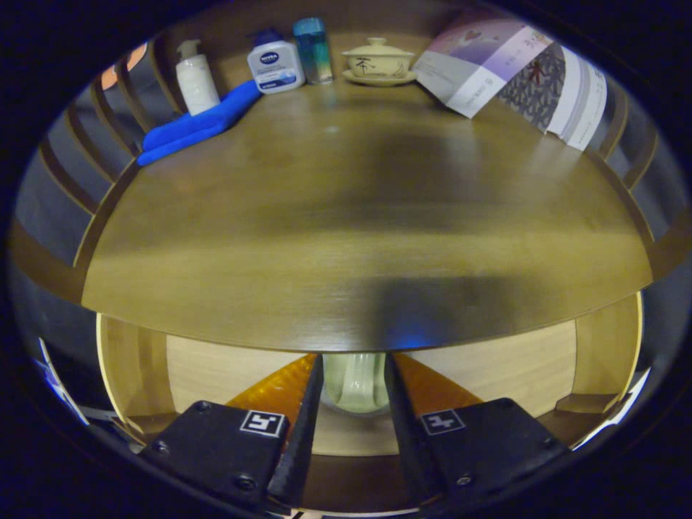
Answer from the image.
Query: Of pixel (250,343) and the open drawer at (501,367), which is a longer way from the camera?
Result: The open drawer at (501,367)
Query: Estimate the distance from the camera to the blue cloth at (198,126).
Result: Roughly 6.5 inches
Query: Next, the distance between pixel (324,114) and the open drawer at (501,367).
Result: Roughly 12.7 inches
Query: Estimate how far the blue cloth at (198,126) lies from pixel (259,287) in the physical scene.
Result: Roughly 8.8 inches
